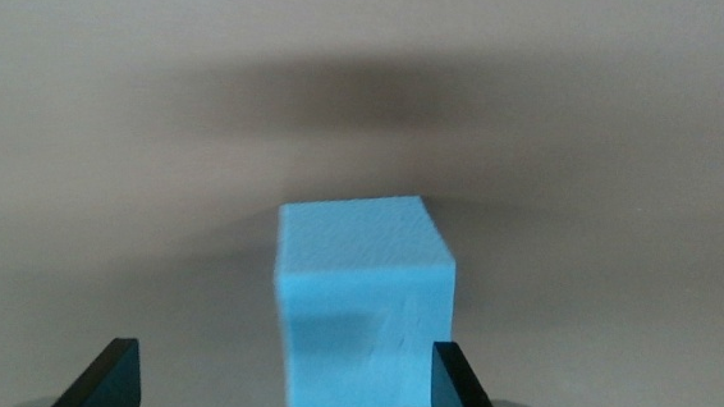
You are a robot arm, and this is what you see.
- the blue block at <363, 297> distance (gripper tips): 3.4 cm
